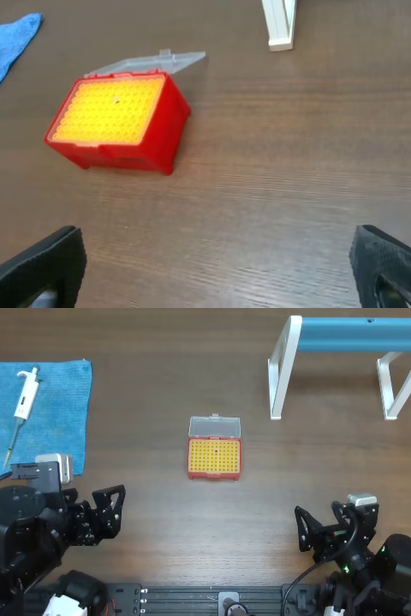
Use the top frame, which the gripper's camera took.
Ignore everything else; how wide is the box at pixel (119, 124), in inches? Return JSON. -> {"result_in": 5.5}
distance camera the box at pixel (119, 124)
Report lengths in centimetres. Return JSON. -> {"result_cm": 31.2}
